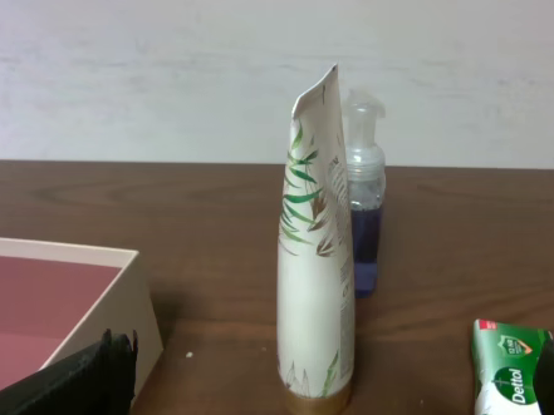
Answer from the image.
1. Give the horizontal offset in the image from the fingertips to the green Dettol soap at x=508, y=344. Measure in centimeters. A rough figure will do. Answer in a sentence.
To be in line with the green Dettol soap at x=508, y=344, the fingertips should slide 12 centimeters to the right.
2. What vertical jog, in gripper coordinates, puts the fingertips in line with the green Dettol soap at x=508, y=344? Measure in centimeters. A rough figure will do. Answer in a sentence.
For the arm to point straight at the green Dettol soap at x=508, y=344, its up/down shift in gripper coordinates is 13 centimeters down.
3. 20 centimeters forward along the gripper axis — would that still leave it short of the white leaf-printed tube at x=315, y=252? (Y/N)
N
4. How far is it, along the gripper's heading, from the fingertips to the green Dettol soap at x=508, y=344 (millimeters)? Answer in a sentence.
The axial distance from the jaws to the green Dettol soap at x=508, y=344 is 157 millimeters.
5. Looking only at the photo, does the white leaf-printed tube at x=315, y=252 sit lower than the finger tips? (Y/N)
N.
